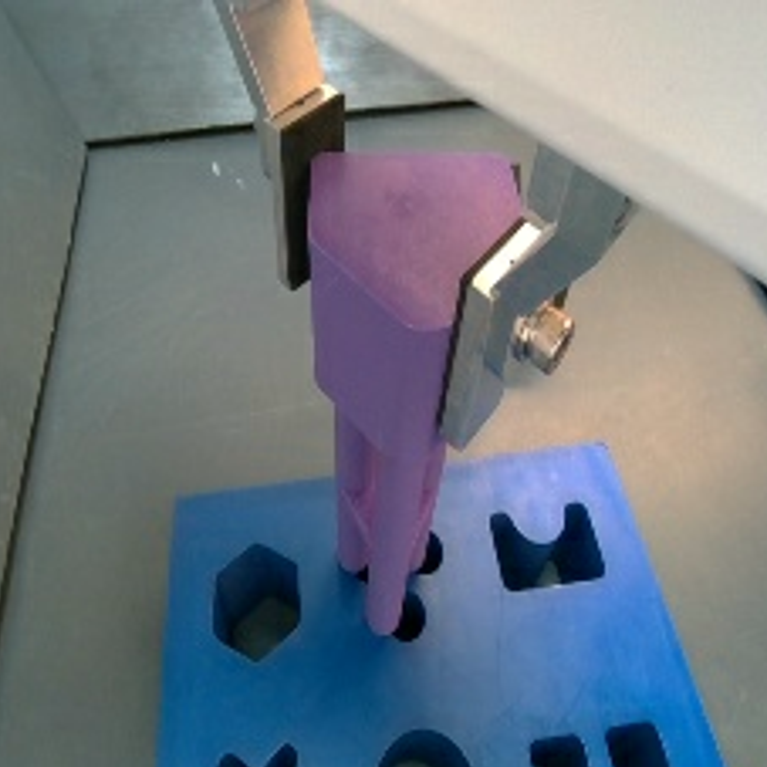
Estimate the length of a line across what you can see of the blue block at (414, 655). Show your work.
Physical size ≈ 22.7 cm
Endpoints: (167, 655), (680, 655)
Apparent size = 680 - 167 = 513 px
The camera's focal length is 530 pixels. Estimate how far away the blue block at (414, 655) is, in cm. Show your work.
Depth = focal length · physical size / apparent size = 530 · 22.7 / 513 = 23.5 cm
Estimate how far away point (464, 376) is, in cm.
13.6
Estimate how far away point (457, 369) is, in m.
0.137
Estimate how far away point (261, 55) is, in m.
0.124
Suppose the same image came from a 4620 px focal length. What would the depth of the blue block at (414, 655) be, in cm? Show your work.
Depth = focal length · physical size / apparent size = 4620 · 22.7 / 513 = 204.4 cm
